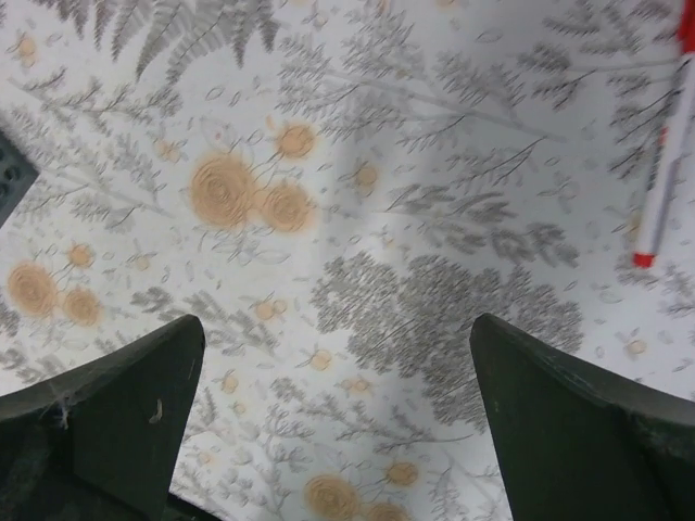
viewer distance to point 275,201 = 27.9 centimetres
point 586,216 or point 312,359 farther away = Point 312,359
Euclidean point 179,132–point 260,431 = 20.4 centimetres
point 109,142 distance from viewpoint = 29.1 centimetres
